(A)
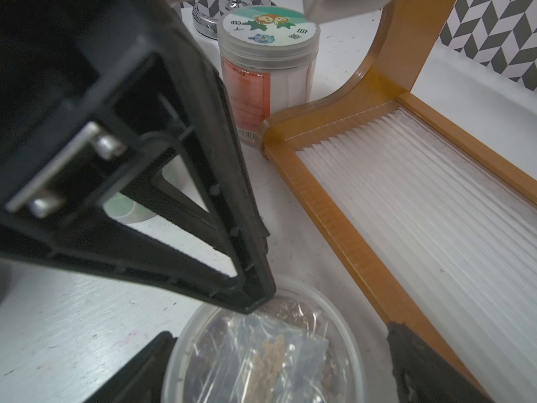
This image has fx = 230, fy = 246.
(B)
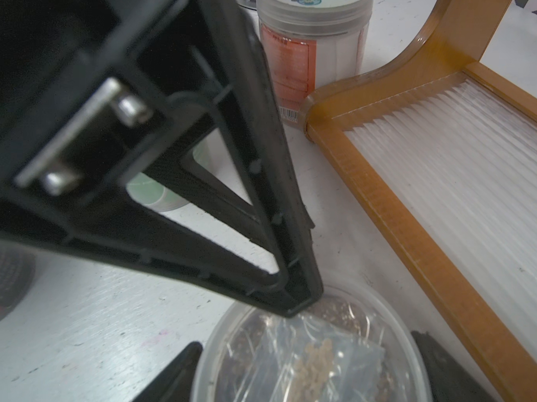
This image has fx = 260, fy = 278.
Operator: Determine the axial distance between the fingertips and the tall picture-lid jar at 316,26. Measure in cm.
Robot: Around 13.9 cm
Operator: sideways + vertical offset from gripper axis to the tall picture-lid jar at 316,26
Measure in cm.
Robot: 1.3 cm to the right / 10.4 cm up
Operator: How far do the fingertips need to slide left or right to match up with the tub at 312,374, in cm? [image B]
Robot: 0.3 cm to the right
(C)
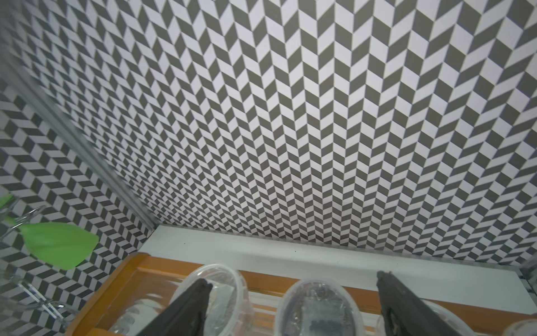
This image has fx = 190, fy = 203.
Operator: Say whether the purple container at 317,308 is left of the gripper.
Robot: No
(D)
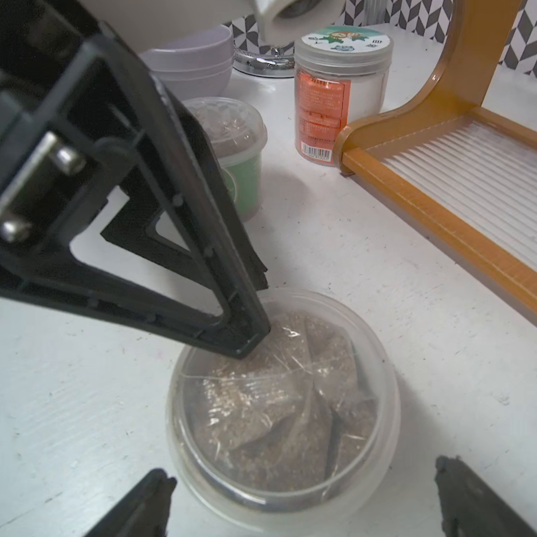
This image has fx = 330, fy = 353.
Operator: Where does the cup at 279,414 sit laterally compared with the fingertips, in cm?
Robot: 0.5 cm to the left
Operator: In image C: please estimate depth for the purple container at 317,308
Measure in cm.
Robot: Around 15.6 cm
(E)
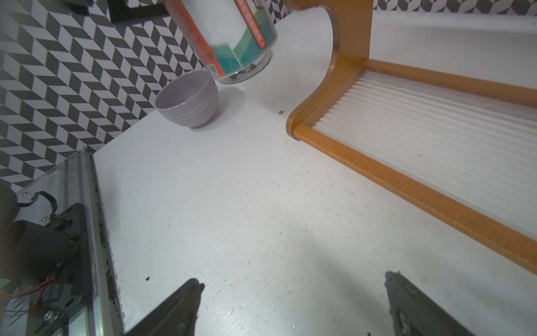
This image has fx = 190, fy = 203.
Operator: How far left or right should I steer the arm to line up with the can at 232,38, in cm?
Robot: 4.9 cm to the left
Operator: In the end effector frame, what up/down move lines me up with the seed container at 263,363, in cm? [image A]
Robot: 0.1 cm down
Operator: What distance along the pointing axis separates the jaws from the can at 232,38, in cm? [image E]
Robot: Around 15.0 cm
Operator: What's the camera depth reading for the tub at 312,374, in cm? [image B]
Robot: Around 8.8 cm
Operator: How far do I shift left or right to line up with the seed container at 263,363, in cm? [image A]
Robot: 0.5 cm to the left
